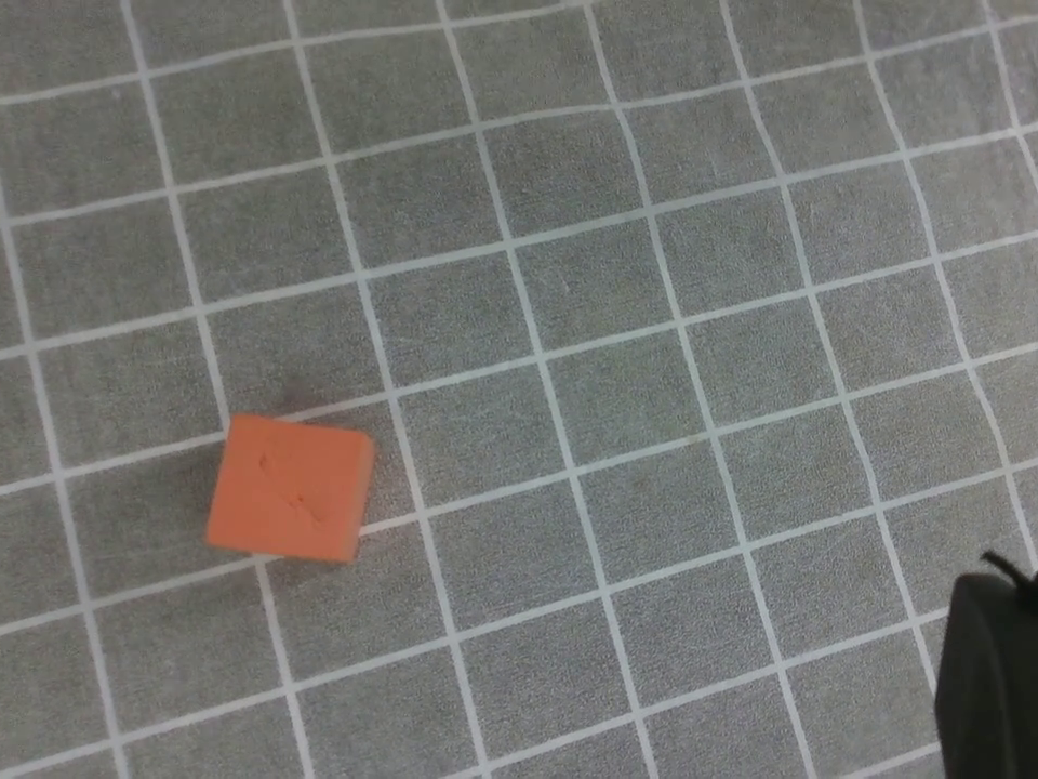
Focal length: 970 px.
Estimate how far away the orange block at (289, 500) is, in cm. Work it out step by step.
Actual span ≈ 3.6 cm
Edges: (281, 555), (301, 424)
Span in the image = √((301 − 281)² + (555 − 424)²) = 133 px
Depth = focal length × actual span ÷ span in the image = 970 × 3.6 ÷ 133 = 26.3 cm
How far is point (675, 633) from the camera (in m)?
0.31
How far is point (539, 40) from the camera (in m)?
0.33
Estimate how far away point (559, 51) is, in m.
0.34
